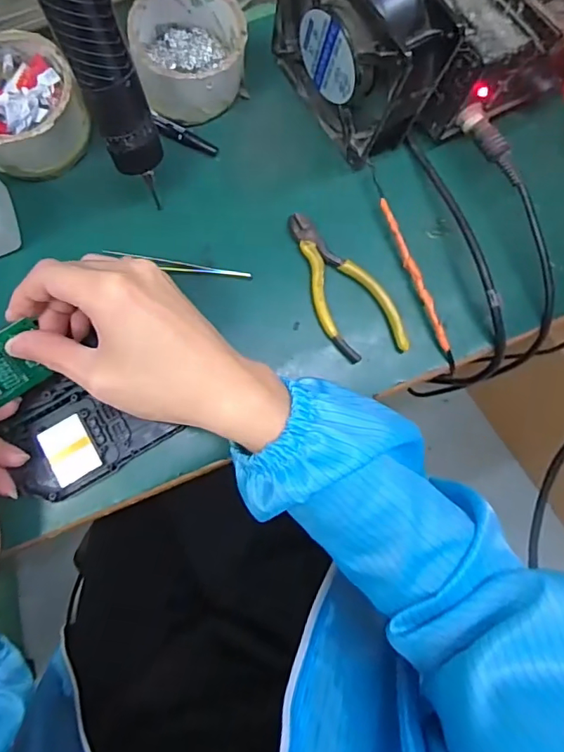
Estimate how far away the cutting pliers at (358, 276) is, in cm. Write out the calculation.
Edge pixels: (288, 218), (360, 361)
Actual span parallel to the image plane: about 11.2 cm
Span in the image = sqrt((360 - 288)^2 + (361 - 218)^2) = 160 px
Focal length: about 520 px
Depth = focal length * actual span / span in the image = 520 * 11.2 / 160 = 36.4 cm
